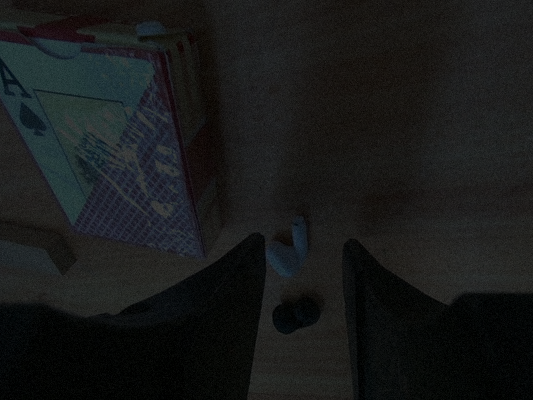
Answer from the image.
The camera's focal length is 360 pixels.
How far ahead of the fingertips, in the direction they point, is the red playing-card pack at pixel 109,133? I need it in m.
The red playing-card pack at pixel 109,133 is 0.012 m ahead.

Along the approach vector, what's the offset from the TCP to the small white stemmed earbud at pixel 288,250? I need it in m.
0.006 m forward.

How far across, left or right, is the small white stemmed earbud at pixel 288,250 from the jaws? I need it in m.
0.007 m to the left to line up with the small white stemmed earbud at pixel 288,250.

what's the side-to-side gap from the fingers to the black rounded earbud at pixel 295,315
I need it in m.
0.006 m to the left.

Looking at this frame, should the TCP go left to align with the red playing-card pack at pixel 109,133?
Yes

